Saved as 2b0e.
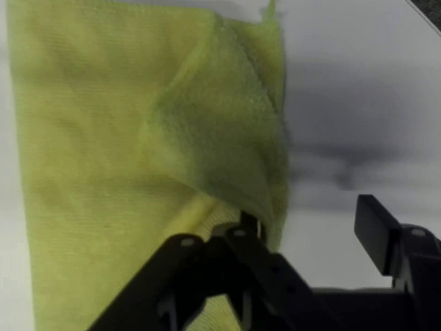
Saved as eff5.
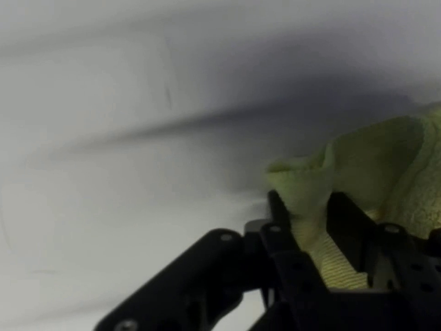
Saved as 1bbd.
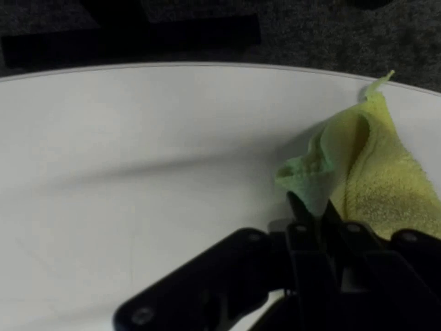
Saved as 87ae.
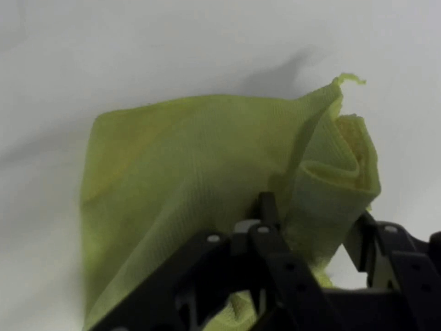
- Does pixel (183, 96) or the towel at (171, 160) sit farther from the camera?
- Pixel (183, 96) sits farther back.
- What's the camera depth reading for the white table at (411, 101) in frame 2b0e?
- 177 millimeters or so.
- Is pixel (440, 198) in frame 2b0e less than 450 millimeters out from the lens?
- Yes.
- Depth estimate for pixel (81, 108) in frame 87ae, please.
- Around 192 millimeters.
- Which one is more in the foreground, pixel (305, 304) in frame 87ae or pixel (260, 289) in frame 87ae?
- Pixel (305, 304) in frame 87ae is in front.
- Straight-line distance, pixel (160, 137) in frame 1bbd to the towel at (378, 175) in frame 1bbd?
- Straight line: 125 millimeters.
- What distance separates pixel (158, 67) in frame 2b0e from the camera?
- Close to 167 millimeters.
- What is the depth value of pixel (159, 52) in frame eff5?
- It's roughly 158 millimeters from the lens.
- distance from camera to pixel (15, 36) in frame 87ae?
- Maybe 181 millimeters.
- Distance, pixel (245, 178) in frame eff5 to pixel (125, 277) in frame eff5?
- Somewhere around 84 millimeters.
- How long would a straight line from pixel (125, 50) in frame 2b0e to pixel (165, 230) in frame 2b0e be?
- I get 89 millimeters.
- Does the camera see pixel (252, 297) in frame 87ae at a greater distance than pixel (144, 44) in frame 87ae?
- No.
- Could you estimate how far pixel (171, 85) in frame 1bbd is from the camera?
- Estimated at 184 millimeters.
